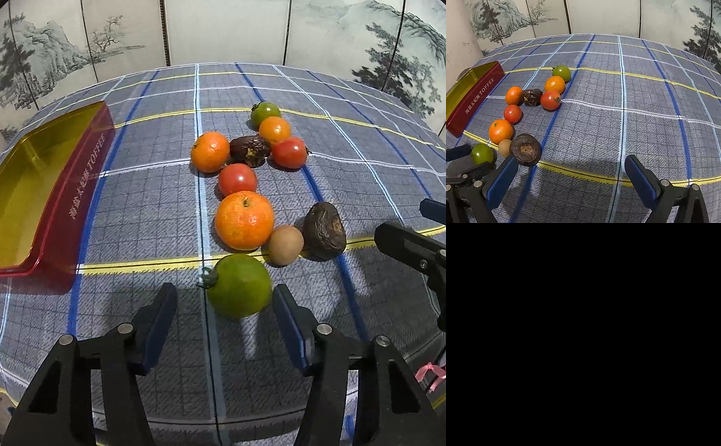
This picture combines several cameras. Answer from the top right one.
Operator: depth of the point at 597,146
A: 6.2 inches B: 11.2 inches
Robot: A
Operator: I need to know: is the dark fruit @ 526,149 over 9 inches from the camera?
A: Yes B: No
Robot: B
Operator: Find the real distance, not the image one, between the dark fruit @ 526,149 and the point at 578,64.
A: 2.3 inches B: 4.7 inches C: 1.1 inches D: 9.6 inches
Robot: D
